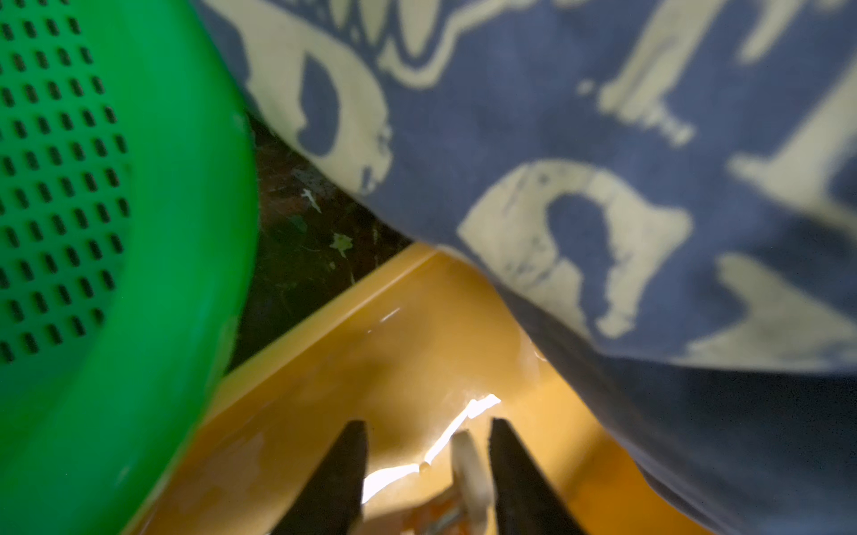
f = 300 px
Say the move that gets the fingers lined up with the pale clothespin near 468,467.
right by 0.012 meters, then down by 0.000 meters
